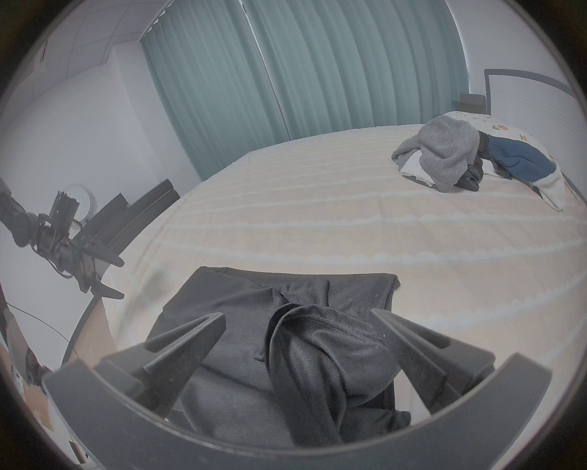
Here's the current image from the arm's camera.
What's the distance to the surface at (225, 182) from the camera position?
The camera is 698 mm from the surface at (225, 182).
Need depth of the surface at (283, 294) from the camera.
Estimated at 173 mm.
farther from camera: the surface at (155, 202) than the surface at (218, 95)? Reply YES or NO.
YES
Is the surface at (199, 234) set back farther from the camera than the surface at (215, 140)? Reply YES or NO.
NO
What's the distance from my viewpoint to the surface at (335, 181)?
367 mm or so.
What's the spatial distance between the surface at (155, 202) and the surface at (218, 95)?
Straight line: 1506 mm.
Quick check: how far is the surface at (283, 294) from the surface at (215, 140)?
About 2144 mm.
